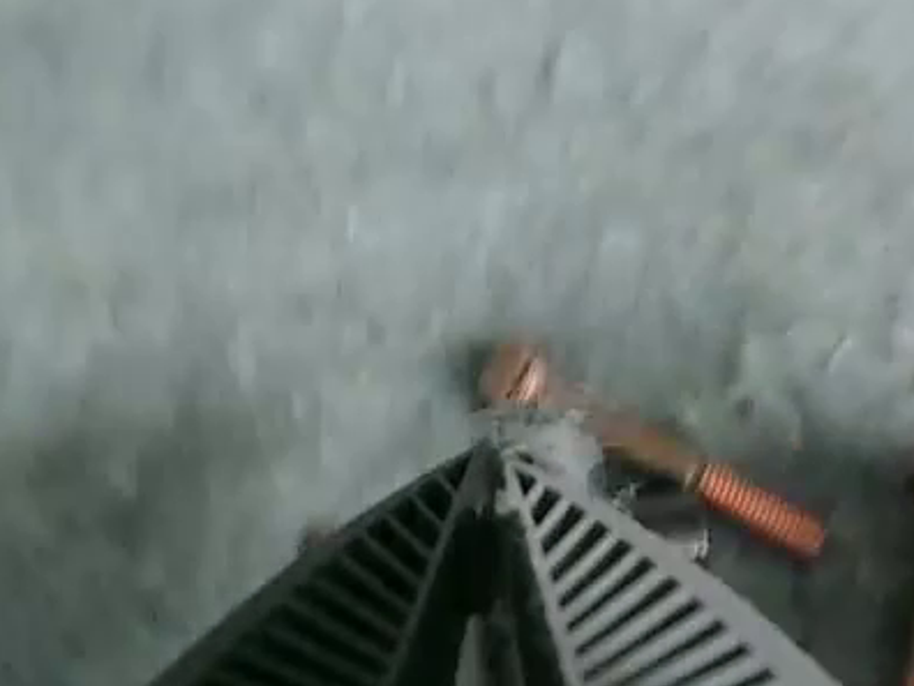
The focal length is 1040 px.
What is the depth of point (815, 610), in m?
0.202
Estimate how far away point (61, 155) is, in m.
0.237
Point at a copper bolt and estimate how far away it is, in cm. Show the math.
Pixel: (515, 377)
Edges: (487, 362), (823, 527)
Apparent size = √((823 − 487)² + (527 − 362)²) = 374 px
True size ≈ 7.3 cm
Depth = focal length × true size / apparent size = 1040 × 7.3 / 374 = 20.3 cm
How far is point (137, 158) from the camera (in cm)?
23.9
